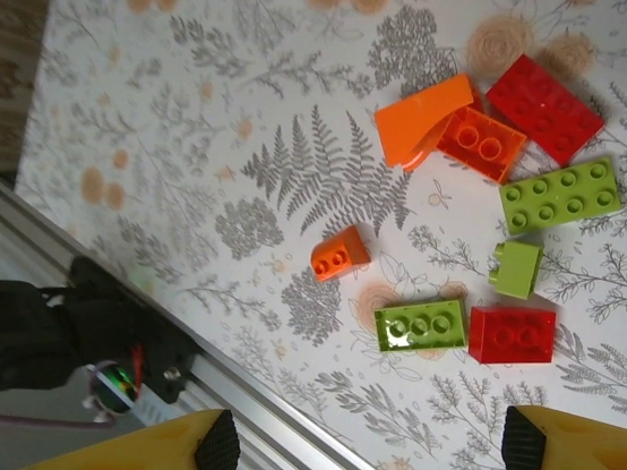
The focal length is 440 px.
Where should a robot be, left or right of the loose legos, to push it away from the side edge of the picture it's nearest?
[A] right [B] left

A

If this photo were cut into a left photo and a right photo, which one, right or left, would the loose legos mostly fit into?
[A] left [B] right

B

